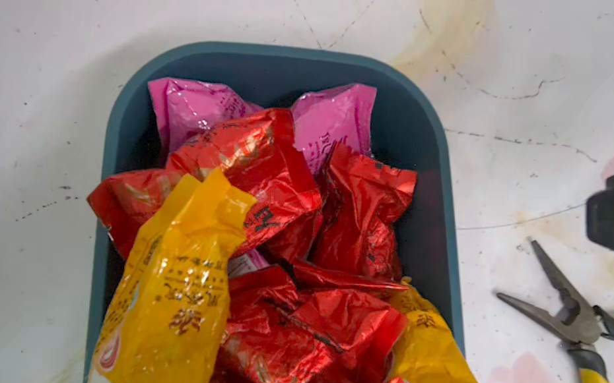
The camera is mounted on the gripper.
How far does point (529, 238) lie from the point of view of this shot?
Maybe 29.0cm.
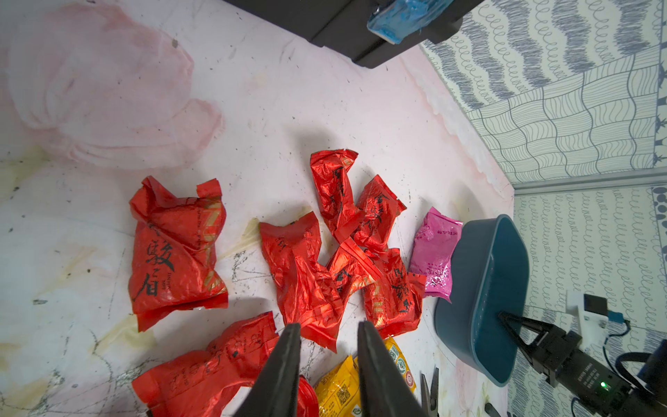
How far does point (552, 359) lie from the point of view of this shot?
Maybe 35.7cm.
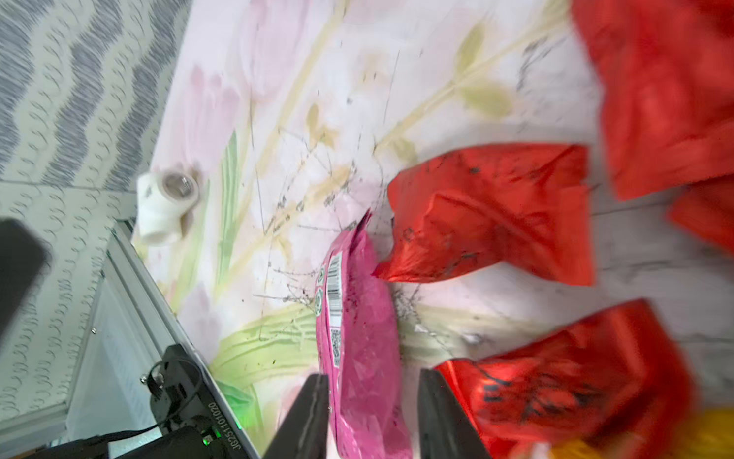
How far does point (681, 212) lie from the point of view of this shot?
Maybe 11.0cm.
